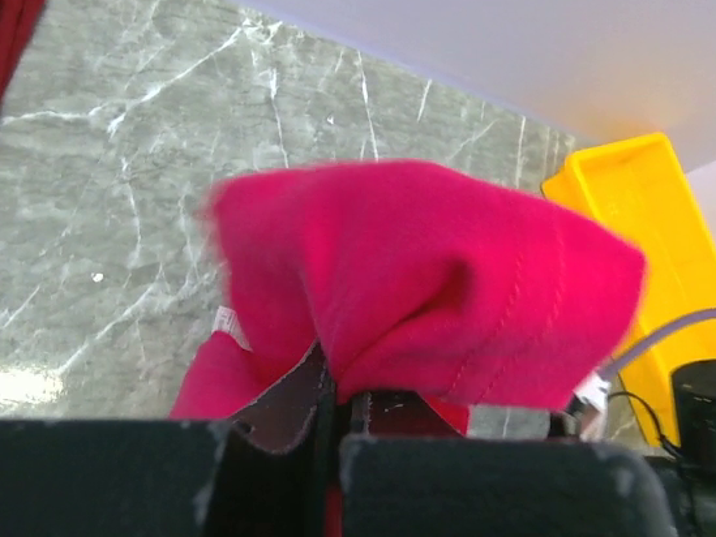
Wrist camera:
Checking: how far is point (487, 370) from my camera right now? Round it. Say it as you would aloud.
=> ten centimetres
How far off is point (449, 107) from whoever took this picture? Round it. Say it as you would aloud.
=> fifty-eight centimetres
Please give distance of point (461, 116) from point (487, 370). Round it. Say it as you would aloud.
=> fifty-three centimetres
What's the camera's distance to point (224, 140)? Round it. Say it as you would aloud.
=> forty-three centimetres
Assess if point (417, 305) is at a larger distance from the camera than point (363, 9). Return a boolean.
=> false
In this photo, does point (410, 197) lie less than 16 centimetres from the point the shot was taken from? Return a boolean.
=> true
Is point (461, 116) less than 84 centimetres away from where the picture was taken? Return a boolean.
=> true
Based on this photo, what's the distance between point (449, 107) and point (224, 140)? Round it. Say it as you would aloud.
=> twenty-seven centimetres
